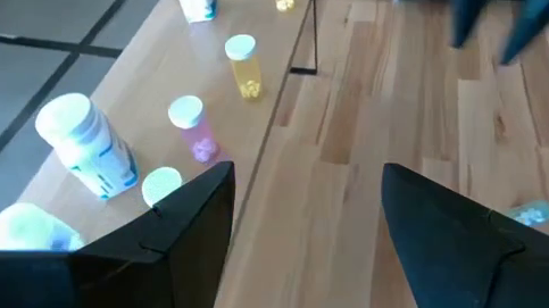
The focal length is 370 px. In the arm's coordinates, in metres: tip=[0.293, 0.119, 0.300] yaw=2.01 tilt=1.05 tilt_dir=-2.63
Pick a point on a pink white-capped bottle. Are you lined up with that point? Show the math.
Pink white-capped bottle: pixel (186, 118)
Spot straight below the gripper: below the image
Gap right in the image ≈ -0.095 m
Gap up in the image ≈ 0.120 m
Image right, in the arm's axes = (cos(yaw), sin(yaw)) = (cos(2.01), sin(2.01)) = (-0.425, 0.905)
Image up, in the arm's axes = (-sin(yaw), cos(yaw)) = (-0.905, -0.425)
Move = gap right × image right + gap up × image up = -0.095 × (-0.425, 0.905) + 0.120 × (-0.905, -0.425) = (-0.068, -0.137) m
New position = tip + move = (0.293, 0.119) + (-0.068, -0.137) = (0.225, -0.018) m
Distance to move = √((-0.068)² + (-0.137)²) = 0.153 m
Lined up (within 0.02 m)? 0.153 ≥ 0.02, so no
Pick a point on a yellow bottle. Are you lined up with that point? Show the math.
Yellow bottle: pixel (240, 44)
Spot straight below the gripper: below the image
Gap right in the image ≈ -0.060 m
Gap up in the image ≈ 0.197 m
Image right, in the arm's axes = (cos(yaw), sin(yaw)) = (cos(2.01), sin(2.01)) = (-0.425, 0.905)
Image up, in the arm's axes = (-sin(yaw), cos(yaw)) = (-0.905, -0.425)
Move = gap right × image right + gap up × image up = -0.060 × (-0.425, 0.905) + 0.197 × (-0.905, -0.425) = (-0.153, -0.138) m
New position = tip + move = (0.293, 0.119) + (-0.153, -0.138) = (0.140, -0.019) m
Distance to move = √((-0.153)² + (-0.138)²) = 0.206 m
Lined up (within 0.02 m)? 0.206 ≥ 0.02, so no
